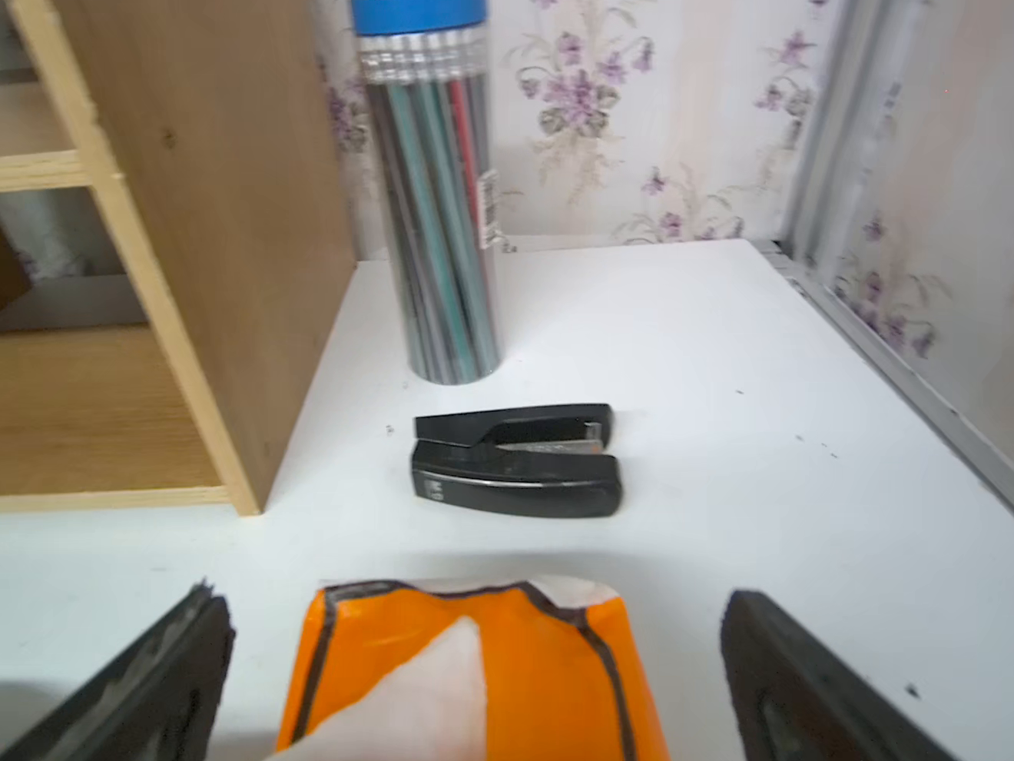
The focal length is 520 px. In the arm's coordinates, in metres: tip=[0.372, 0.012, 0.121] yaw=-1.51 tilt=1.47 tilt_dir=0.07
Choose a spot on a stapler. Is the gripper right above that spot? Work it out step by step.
Stapler: at (512, 460)
Spot straight below the gripper: (477, 724)
Error right in the image ≈ 0.017 m
Error up in the image ≈ 0.126 m
Image right, in the arm's axes = (cos(yaw), sin(yaw)) = (cos(-1.51), sin(-1.51)) = (0.061, -0.998)
Image up, in the arm's axes = (-sin(yaw), cos(yaw)) = (0.998, 0.061)
Move = error right × image right + error up × image up = 0.017 × (0.061, -0.998) + 0.126 × (0.998, 0.061) = (0.127, -0.009) m
New position = tip + move = (0.372, 0.012) + (0.127, -0.009) = (0.499, 0.003) m
Length of the move = √(0.127² + (-0.009)²) = 0.127 m
Lined up (within 0.02 m)? 0.127 ≥ 0.02, so no
